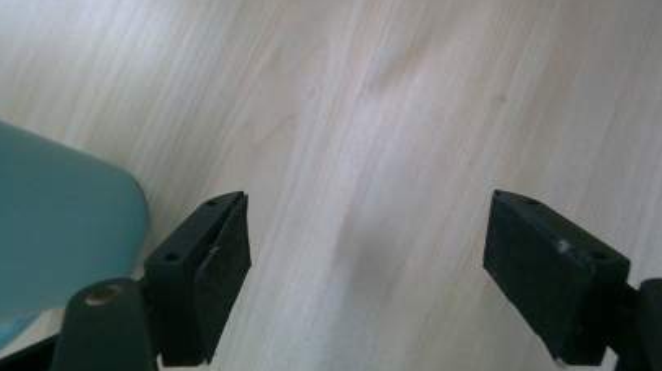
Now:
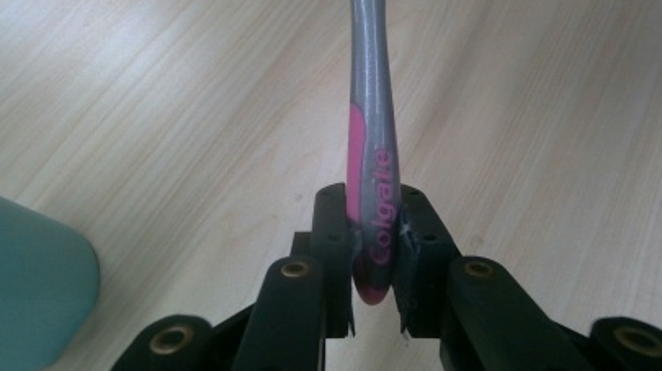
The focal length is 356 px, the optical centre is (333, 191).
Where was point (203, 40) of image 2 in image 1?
out of view
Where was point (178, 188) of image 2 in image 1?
[196, 109]
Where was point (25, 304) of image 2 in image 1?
[87, 223]
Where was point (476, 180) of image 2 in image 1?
[492, 37]
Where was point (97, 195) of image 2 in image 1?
[125, 131]
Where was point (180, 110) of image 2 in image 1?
[180, 33]
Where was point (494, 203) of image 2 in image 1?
[514, 57]
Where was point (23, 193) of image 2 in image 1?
[62, 143]
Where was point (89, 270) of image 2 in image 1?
[134, 196]
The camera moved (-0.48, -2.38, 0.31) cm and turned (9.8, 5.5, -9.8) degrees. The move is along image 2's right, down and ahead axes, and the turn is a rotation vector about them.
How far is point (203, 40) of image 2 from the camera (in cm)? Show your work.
Same point in image 1: out of view, so can't triangulate
Depth by eye ≈ 21.6 cm
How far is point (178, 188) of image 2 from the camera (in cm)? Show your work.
Same point in image 1: (196, 109)
Lens distortion: small
Corrected for the turn = (196, 109) rotated by (-9.8, -5.5, 9.8) degrees = (171, 144)
Disparity in y = 144 − 188 = -44 px
Pixels from centre = 144 − 191 = -47 px
Depth = (focal length × move down − pixels from centre × move ahead) / disparity = (356 × (-2.38) − (-47) × 0.31) / (-44) = (-847.28 − (-14.57)) / (-44) = -832.71 / (-44) = 18.9 cm
